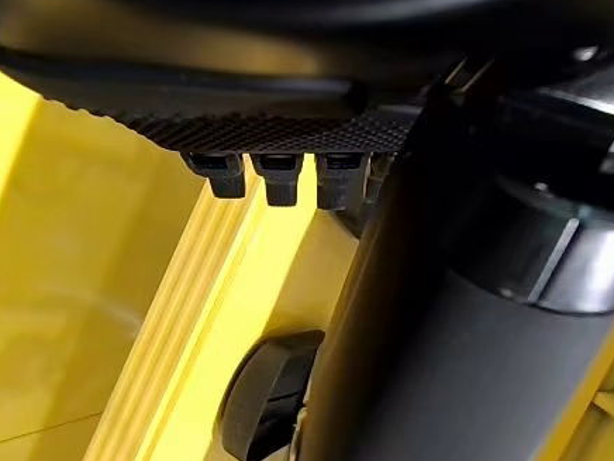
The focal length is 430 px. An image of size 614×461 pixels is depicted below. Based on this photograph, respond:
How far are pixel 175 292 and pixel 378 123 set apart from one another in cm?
30.7

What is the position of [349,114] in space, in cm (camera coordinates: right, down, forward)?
(0.6, -1.7, 6.4)

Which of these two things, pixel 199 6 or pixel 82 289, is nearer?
pixel 199 6

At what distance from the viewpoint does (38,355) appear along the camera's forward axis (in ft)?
2.34

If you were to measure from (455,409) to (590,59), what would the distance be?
4.8 centimetres

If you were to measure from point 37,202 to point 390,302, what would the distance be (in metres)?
0.66

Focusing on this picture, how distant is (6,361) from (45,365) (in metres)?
0.08

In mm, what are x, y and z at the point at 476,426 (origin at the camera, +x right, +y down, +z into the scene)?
(24, 28, 61)

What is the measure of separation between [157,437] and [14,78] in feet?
1.17

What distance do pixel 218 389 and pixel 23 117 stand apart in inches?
16.10

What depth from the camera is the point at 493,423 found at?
0.06 meters

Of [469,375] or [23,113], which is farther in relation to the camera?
[23,113]

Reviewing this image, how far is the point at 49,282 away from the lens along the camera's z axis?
668 millimetres

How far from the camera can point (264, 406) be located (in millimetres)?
399

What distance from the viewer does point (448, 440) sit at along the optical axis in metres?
0.06

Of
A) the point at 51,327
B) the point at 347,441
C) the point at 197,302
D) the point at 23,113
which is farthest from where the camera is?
the point at 51,327

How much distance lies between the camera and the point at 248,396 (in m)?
0.40

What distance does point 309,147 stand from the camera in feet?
0.29

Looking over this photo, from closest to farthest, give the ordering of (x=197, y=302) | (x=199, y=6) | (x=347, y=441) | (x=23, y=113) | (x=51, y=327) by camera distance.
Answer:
(x=199, y=6), (x=347, y=441), (x=197, y=302), (x=23, y=113), (x=51, y=327)

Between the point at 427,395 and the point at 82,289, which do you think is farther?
the point at 82,289

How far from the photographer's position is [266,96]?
0.195ft

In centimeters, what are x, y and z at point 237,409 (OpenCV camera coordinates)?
(-6.7, 17.3, 41.0)

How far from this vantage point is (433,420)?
0.06 m
